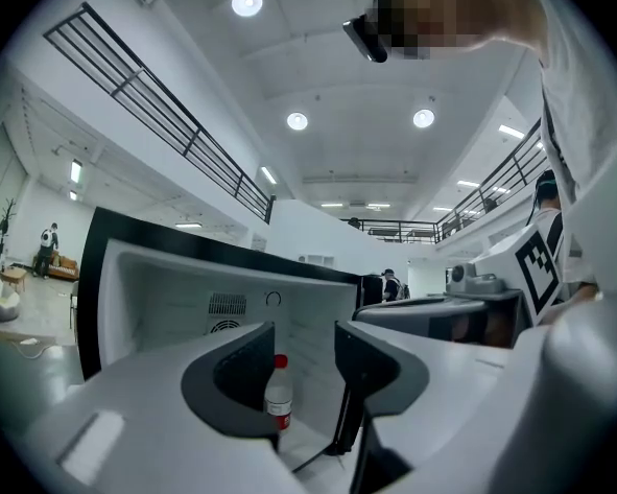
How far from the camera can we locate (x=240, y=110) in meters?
2.960

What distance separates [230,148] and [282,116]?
83.66 inches

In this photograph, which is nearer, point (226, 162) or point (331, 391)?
point (331, 391)

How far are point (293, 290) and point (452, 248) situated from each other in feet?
19.600

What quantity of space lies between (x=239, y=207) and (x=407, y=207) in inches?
319.31

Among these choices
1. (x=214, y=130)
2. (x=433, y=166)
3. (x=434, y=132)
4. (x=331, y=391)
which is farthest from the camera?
(x=433, y=166)

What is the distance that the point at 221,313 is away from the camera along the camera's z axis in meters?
0.315

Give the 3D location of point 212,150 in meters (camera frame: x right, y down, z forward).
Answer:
(-1.917, -1.921, 2.564)

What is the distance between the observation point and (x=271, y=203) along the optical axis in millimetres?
5042

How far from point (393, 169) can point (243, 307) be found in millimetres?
7004

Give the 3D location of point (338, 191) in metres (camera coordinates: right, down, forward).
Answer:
(1.500, -2.751, 7.475)

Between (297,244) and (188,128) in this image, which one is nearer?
(188,128)

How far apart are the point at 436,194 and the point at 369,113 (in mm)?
4931

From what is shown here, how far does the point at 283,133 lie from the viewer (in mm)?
4575

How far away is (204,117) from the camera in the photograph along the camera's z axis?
2251 mm

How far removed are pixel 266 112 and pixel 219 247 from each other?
18.250 ft

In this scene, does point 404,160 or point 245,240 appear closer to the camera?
point 245,240

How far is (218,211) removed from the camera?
292.0cm

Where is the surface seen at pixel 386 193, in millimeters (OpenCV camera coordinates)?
(3796, -2585, 6954)

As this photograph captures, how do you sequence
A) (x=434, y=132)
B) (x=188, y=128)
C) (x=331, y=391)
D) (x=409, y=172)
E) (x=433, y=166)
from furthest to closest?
1. (x=409, y=172)
2. (x=433, y=166)
3. (x=434, y=132)
4. (x=188, y=128)
5. (x=331, y=391)

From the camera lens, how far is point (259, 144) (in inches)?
163.01

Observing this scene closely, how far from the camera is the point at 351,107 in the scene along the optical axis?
345.9 centimetres

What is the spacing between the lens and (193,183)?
221.2 centimetres
